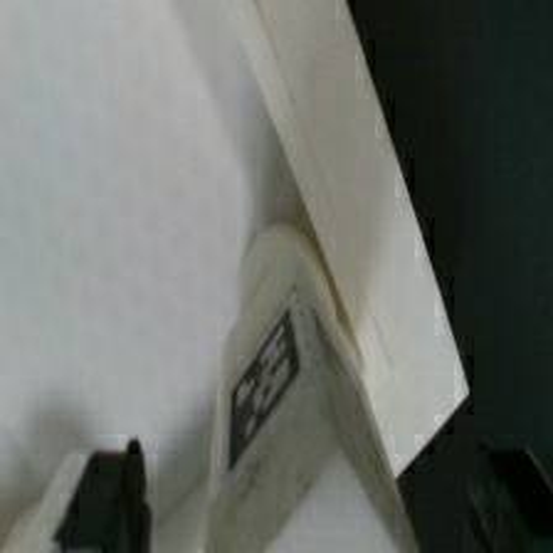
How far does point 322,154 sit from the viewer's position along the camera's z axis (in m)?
0.115

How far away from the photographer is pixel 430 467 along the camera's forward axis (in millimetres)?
173

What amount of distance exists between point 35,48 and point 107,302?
5.3 centimetres

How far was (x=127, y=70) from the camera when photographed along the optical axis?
130 mm

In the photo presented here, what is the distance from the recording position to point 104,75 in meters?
0.130

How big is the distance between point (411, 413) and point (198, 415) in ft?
0.264

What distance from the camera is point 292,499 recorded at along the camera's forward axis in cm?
6.1

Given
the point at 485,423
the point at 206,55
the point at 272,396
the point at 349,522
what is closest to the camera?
the point at 349,522

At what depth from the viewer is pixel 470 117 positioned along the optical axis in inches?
5.72

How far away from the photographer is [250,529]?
0.215 feet

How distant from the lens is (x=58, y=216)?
0.448 ft

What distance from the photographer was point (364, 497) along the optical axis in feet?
0.200

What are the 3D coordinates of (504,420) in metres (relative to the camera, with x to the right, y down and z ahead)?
(0.098, 0.037, 0.172)

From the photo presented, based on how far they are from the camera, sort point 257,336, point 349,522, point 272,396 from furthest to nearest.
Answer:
point 257,336 → point 272,396 → point 349,522

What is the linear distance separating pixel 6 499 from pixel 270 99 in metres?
0.141

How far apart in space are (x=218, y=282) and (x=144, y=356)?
0.108 feet

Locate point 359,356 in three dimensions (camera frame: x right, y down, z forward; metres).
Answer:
(0.026, 0.016, 0.128)

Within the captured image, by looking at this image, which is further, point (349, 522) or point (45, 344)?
point (45, 344)

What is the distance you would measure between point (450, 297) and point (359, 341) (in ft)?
0.175

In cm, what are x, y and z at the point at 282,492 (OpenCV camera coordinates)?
(0.0, 2.0, 6.4)

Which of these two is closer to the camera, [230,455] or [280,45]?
[230,455]

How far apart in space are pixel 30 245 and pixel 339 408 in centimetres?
12.1
